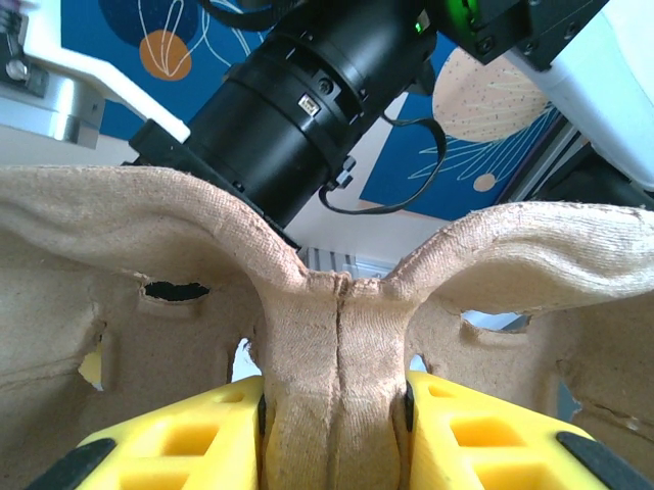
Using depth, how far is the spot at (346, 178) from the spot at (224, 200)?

Close to 105 millimetres.

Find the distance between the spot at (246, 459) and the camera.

Maybe 66 millimetres.

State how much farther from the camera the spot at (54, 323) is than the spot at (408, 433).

30 millimetres, approximately.

